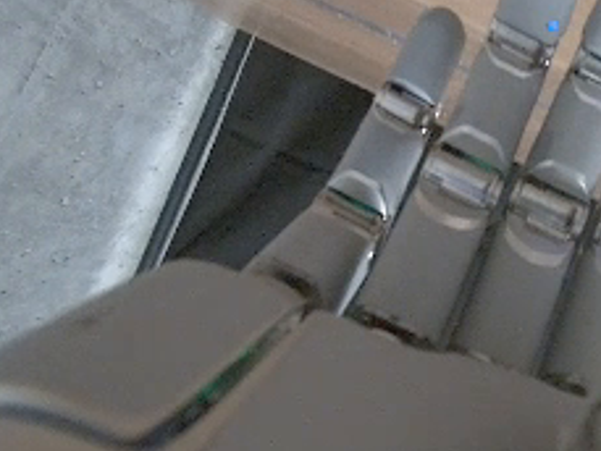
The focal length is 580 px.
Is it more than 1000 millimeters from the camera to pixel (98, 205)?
No.

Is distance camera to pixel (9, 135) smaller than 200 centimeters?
Yes.

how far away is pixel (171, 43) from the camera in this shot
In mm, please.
764 millimeters.

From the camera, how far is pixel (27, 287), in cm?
75.8 centimeters.

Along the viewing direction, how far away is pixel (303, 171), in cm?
76.2 centimeters.

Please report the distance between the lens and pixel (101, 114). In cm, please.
73.2 centimeters.

